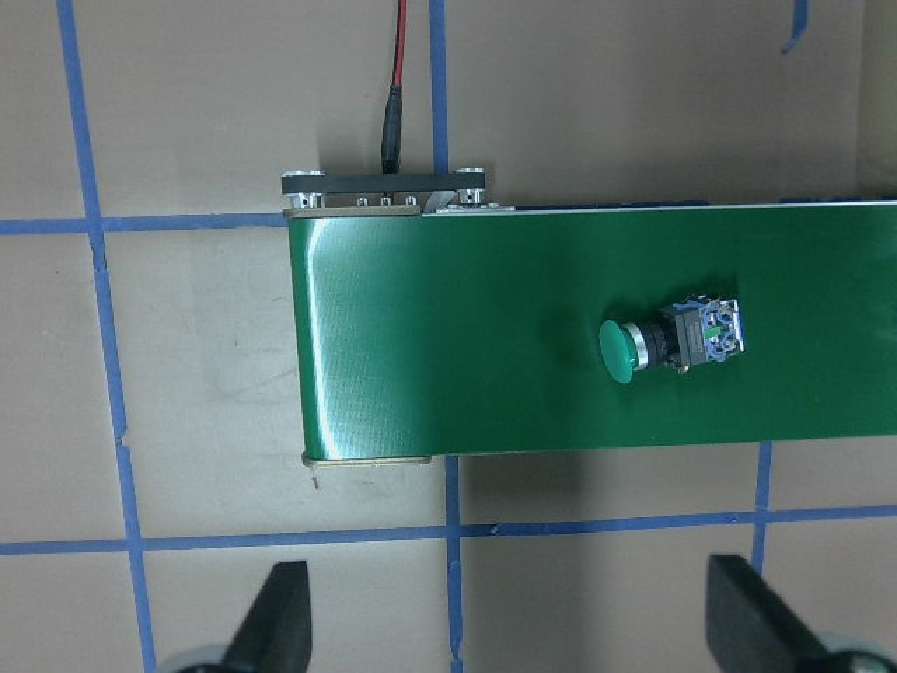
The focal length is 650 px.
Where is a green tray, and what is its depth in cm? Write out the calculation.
Position in the image: (446, 328)
Endpoints: (592, 211), (599, 447)
Size in the image = √((599 − 592)² + (447 − 211)²) = 236 px
True size ≈ 14.7 cm
Distance from the camera = focal length × true size ÷ size in the image = 650 × 14.7 ÷ 236 = 40.5 cm
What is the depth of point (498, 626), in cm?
51.6
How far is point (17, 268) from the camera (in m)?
0.45
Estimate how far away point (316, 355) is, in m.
0.39
